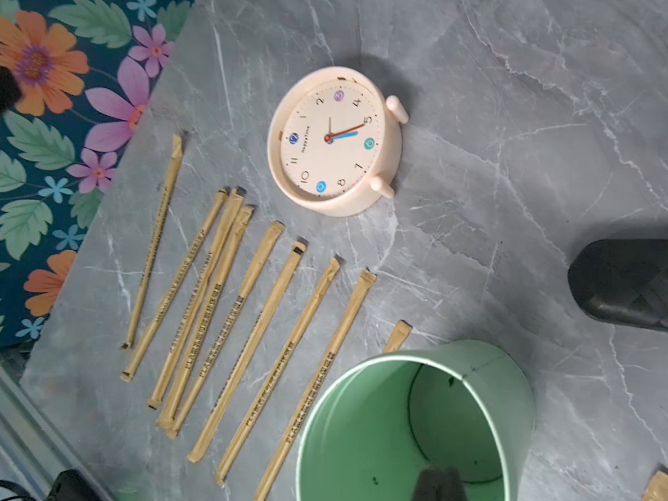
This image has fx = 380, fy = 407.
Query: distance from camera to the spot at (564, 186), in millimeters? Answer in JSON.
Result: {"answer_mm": 277}
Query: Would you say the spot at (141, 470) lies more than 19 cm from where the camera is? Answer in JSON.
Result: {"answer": true}
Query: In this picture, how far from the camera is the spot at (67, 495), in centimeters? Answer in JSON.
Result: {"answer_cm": 49.1}
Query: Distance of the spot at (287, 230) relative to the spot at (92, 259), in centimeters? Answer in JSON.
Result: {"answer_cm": 28.8}
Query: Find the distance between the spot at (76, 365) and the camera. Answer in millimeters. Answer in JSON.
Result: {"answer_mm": 541}
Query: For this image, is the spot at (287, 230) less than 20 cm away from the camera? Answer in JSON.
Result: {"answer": false}
